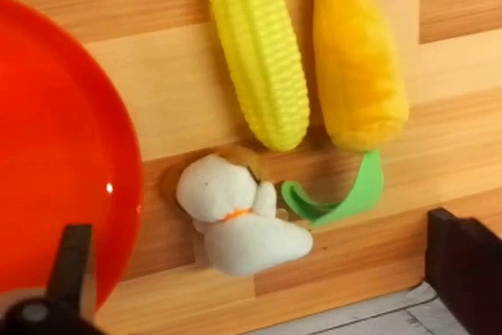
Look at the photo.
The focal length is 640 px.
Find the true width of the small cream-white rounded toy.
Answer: 41 mm
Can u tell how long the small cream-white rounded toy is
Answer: 62 mm
